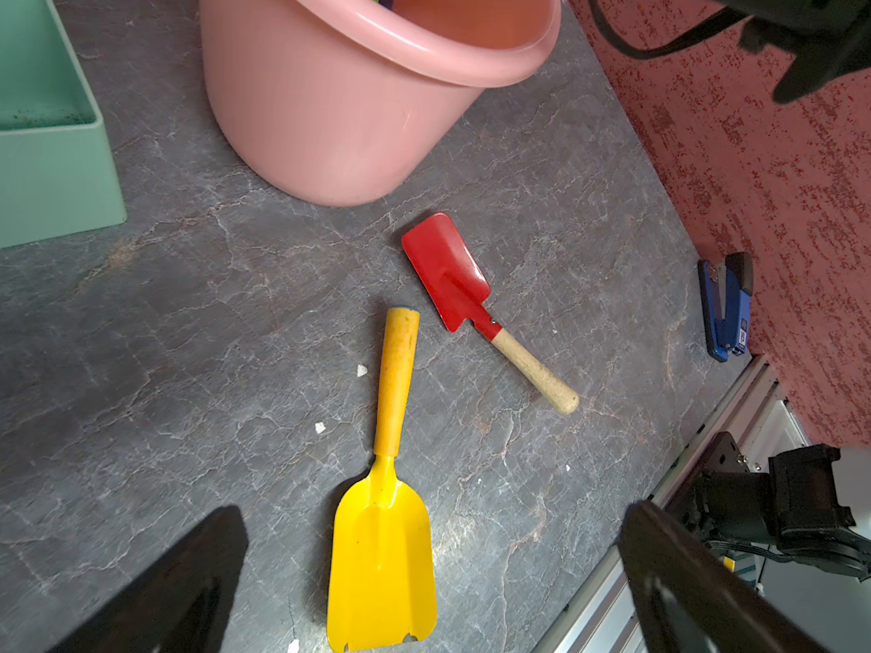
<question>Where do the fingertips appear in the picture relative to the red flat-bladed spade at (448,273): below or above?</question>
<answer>The fingertips appear below the red flat-bladed spade at (448,273) in the picture.</answer>
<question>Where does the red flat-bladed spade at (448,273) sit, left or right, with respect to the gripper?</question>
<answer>Aligning the TCP with the red flat-bladed spade at (448,273) requires a shift to the right.</answer>
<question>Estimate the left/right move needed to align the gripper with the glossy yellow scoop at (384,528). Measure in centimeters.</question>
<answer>The lateral move that lines the hand up with the glossy yellow scoop at (384,528) is 3 centimeters left.</answer>
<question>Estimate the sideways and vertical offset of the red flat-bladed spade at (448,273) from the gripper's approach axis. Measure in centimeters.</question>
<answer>To center the red flat-bladed spade at (448,273) on the tool axis, the gripper moves 1 centimeter right and 6 centimeters down.</answer>
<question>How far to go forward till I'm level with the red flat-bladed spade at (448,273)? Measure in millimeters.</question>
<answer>The approach-axis offset between the TCP and the red flat-bladed spade at (448,273) is 277 millimeters.</answer>
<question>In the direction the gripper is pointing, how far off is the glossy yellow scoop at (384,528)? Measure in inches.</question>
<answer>Only counting the approach direction, the glossy yellow scoop at (384,528) is forward of the fingertip plane by 4 inches.</answer>
